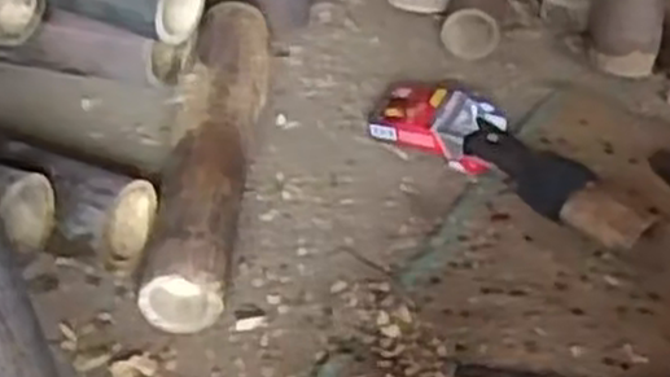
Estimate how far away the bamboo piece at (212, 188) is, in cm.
82.3
